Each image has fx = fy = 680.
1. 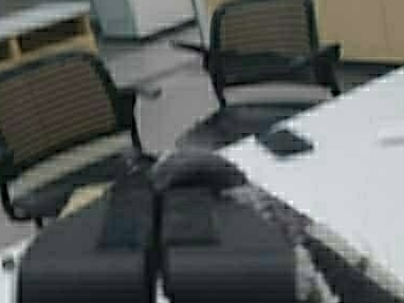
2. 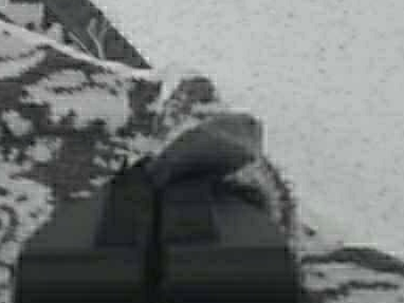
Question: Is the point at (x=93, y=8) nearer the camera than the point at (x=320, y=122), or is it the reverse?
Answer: the point at (x=320, y=122)

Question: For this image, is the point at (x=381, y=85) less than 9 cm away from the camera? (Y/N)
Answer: N

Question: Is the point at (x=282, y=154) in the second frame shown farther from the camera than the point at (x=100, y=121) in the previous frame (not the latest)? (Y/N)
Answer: N

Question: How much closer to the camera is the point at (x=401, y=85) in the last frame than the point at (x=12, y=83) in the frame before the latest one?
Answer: 166.9 cm

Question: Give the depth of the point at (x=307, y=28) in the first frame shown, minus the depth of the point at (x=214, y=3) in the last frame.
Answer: 187.6 cm

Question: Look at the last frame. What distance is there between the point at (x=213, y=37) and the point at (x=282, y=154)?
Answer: 5.5 cm

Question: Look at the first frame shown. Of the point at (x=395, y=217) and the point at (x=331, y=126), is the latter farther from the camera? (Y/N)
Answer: Y

